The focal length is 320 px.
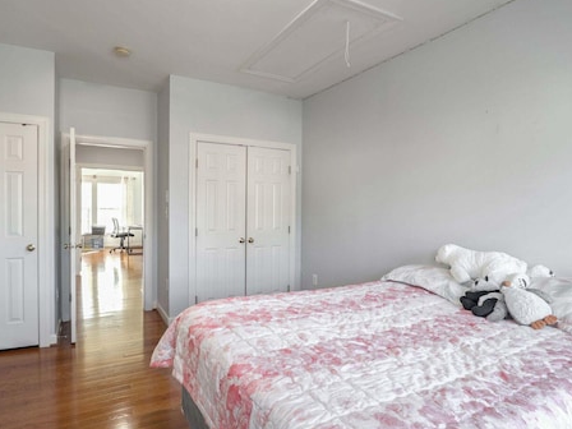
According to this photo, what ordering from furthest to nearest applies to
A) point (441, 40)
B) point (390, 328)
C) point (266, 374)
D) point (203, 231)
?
point (203, 231) → point (441, 40) → point (390, 328) → point (266, 374)

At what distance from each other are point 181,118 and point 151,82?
24.6 inches

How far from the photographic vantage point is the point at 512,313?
1832mm

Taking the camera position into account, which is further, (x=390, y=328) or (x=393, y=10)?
(x=393, y=10)

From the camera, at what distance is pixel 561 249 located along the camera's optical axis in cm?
211

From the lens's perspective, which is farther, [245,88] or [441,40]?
[245,88]

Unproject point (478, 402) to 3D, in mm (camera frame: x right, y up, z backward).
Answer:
(601, -590, -1075)

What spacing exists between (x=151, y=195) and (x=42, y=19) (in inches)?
86.8

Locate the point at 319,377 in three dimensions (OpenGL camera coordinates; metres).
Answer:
(0.12, -0.58, -1.19)

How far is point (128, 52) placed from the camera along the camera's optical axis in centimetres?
293

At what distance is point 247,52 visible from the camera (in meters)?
3.01

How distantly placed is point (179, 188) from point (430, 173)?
2561mm

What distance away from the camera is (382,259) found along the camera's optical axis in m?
3.26

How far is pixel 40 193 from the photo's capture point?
2.98 m

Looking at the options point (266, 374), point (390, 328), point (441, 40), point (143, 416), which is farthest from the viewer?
point (441, 40)

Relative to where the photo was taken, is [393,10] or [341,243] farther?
[341,243]

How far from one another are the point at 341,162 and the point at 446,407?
3006 millimetres

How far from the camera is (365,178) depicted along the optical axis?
11.3 feet

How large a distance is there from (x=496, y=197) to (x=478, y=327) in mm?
1097

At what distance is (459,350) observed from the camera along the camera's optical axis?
4.82 ft

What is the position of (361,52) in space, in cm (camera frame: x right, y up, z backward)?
(70, 152, -302)

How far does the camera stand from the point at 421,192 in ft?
9.53

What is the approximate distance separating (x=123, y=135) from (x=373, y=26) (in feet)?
10.00
